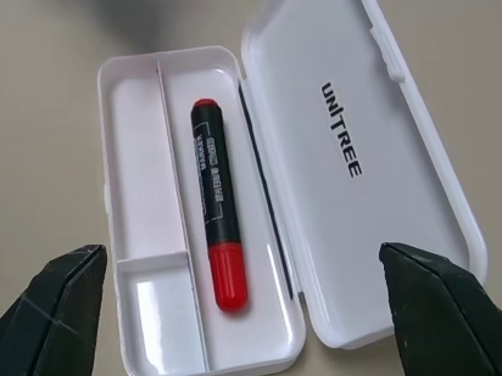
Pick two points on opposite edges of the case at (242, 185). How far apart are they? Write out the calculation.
Physical span ≈ 15.8 cm
Opposite edges: (112, 244), (423, 104)
Span in the image = √((423 - 112)² + (244 - 104)²) = 341 px
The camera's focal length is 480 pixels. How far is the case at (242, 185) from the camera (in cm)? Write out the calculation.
Distance from the camera = focal length × physical span / span in the image = 480 × 15.8 / 341 = 22.2 cm
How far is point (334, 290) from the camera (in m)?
0.221
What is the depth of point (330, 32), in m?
0.235
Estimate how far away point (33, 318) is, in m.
0.088
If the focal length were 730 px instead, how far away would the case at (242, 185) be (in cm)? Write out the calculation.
Distance from the camera = focal length × physical span / span in the image = 730 × 15.8 / 341 = 33.8 cm
